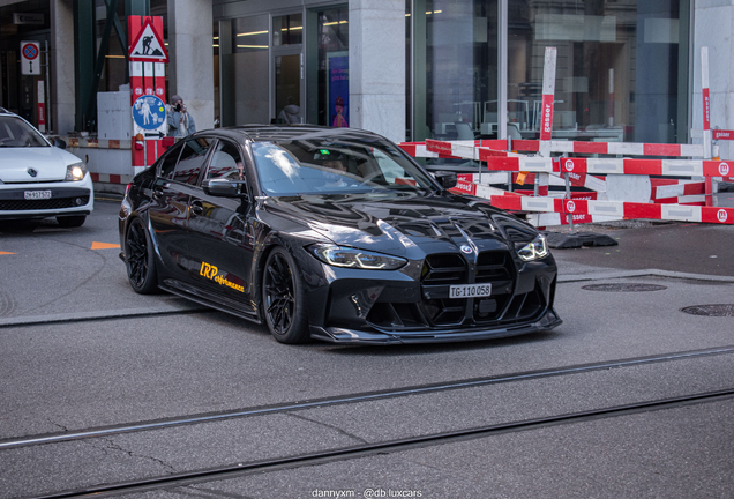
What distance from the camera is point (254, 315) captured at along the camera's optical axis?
7.10 metres

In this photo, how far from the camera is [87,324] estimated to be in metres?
7.62

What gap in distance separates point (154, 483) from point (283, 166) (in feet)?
12.5

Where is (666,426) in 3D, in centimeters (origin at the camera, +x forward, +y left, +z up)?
(478, -143, -85)

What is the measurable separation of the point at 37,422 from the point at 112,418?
14.4 inches

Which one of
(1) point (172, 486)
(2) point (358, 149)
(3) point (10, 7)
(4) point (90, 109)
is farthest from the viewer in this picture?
(3) point (10, 7)

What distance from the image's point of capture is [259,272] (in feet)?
22.9

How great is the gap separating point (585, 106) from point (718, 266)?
916 cm

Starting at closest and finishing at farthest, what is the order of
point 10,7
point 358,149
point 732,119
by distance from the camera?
point 358,149, point 732,119, point 10,7

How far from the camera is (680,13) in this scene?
19016 millimetres

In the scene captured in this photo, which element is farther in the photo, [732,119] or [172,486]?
[732,119]

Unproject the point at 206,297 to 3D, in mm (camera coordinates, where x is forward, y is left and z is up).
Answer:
(7742, 1245, -370)

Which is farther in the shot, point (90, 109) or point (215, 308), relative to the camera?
point (90, 109)

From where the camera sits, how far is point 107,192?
2064cm

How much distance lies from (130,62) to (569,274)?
34.4 feet

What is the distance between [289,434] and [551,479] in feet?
4.24

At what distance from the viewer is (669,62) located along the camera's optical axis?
62.6 ft

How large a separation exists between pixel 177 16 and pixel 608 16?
1005cm

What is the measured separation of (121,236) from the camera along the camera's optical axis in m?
9.30

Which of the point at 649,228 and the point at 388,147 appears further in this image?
the point at 649,228

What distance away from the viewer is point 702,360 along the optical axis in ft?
20.2

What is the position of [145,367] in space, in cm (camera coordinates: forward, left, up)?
(614, 136, -73)

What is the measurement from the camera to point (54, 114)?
31.3 meters
